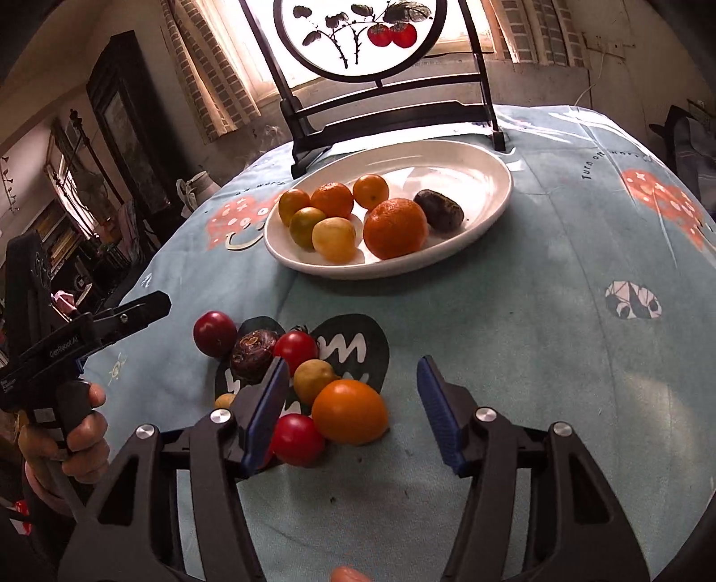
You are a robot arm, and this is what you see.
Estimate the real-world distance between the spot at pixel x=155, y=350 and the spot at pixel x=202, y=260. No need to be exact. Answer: 15 centimetres
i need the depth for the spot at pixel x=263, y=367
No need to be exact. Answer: 18 centimetres
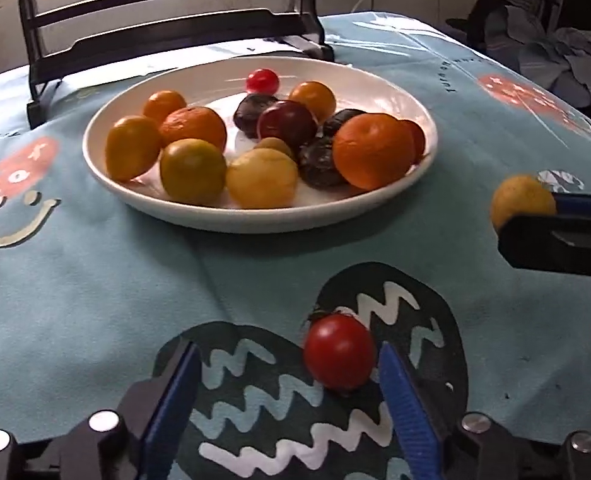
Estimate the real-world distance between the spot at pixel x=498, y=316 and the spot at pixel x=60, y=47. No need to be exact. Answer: 111 centimetres
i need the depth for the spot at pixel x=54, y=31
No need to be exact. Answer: 77 centimetres
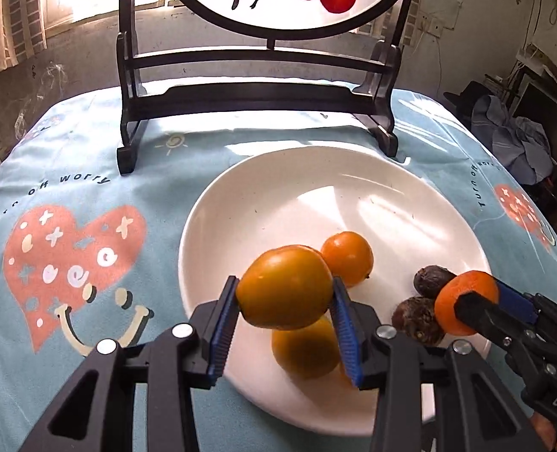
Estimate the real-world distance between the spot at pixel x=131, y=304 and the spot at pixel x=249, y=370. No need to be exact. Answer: 10 centimetres
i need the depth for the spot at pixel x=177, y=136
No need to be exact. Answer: 29 centimetres
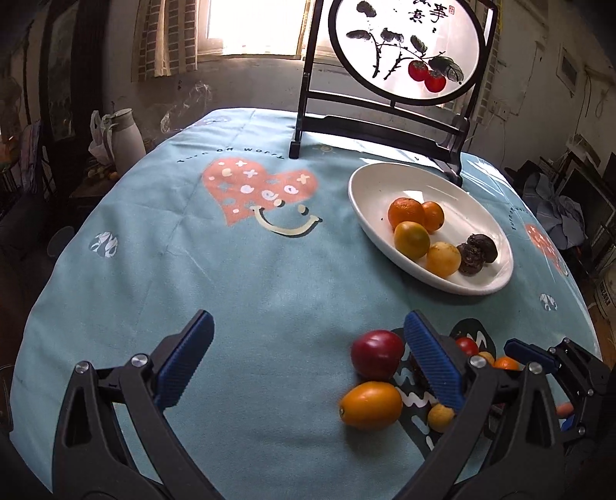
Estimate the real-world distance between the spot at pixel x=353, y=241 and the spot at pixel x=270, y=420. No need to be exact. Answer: 20 centimetres
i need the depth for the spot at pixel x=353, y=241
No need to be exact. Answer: 26 centimetres
